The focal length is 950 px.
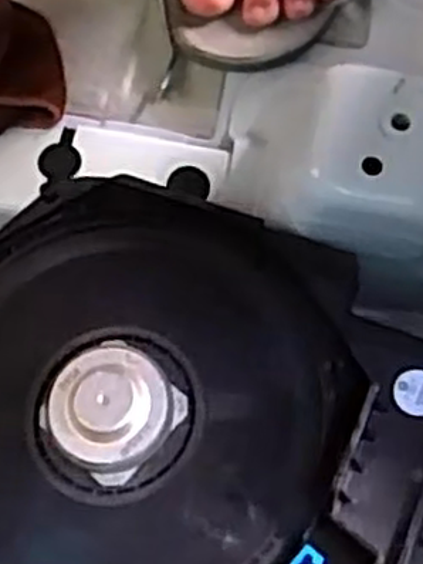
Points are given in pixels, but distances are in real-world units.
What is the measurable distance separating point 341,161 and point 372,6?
0.20 m

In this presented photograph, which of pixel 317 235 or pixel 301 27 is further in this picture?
pixel 301 27

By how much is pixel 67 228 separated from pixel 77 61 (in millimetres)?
146

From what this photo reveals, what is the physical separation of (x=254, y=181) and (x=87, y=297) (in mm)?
118

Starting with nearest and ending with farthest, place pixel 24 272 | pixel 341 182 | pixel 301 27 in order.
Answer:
1. pixel 341 182
2. pixel 24 272
3. pixel 301 27

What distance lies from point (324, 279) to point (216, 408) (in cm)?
8.0

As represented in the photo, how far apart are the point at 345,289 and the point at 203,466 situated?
10.7cm

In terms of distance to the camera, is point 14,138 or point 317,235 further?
point 14,138

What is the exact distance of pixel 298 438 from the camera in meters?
0.44

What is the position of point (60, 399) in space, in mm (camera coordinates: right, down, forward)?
(-70, 54, 439)

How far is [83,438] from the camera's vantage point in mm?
431

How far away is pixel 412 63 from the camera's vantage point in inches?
22.94

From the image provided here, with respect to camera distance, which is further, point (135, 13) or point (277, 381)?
point (135, 13)

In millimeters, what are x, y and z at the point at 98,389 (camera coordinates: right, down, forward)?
(-52, 49, 436)

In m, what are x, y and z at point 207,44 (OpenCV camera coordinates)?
(-0.002, -0.143, 0.571)

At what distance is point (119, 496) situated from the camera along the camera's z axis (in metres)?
0.44

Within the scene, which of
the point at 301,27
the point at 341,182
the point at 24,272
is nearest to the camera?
the point at 341,182

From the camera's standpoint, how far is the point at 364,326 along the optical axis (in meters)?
0.45

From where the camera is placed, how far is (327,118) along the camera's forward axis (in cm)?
44.8

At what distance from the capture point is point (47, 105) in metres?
0.53

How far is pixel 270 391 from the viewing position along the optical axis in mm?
448

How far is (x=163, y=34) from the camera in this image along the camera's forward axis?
58.8 centimetres
